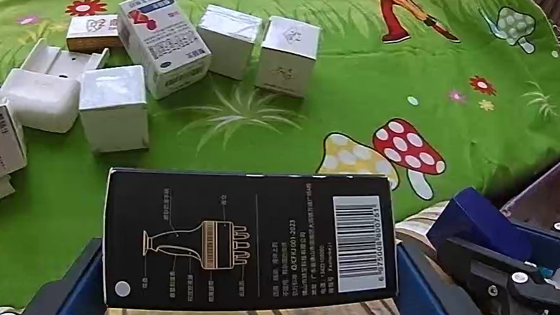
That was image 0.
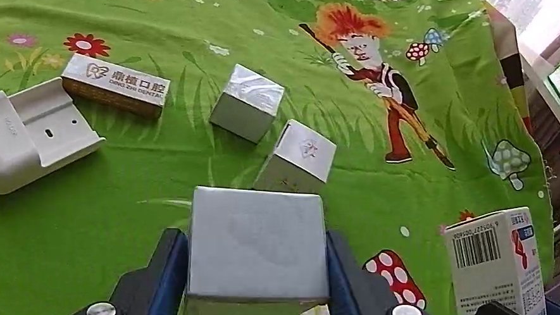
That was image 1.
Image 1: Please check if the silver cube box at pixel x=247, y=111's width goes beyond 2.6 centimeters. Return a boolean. true
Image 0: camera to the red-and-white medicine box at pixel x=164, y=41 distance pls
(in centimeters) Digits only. 25.4
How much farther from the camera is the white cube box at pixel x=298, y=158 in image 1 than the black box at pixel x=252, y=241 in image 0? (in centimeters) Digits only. 15.3
